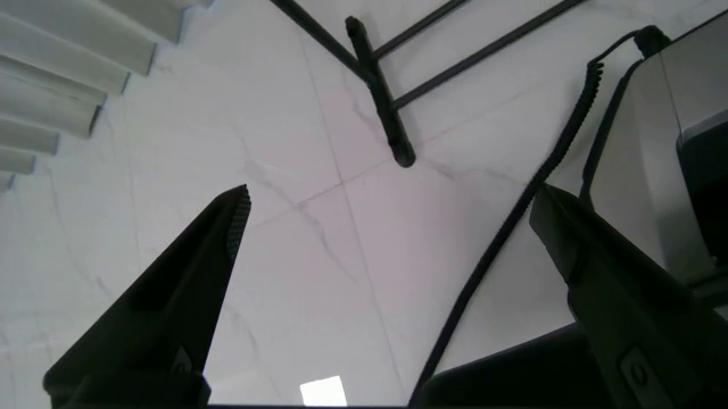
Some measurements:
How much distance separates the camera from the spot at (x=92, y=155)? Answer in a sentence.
Seen from the camera, the spot at (x=92, y=155) lies at a depth of 1.435 meters.
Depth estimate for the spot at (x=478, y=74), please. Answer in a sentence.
In camera coordinates, the spot at (x=478, y=74) has a depth of 0.759 meters.
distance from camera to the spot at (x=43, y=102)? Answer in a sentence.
Measured from the camera, the spot at (x=43, y=102) is 1.332 meters away.
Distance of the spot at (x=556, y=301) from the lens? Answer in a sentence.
The spot at (x=556, y=301) sits 0.651 meters from the camera.
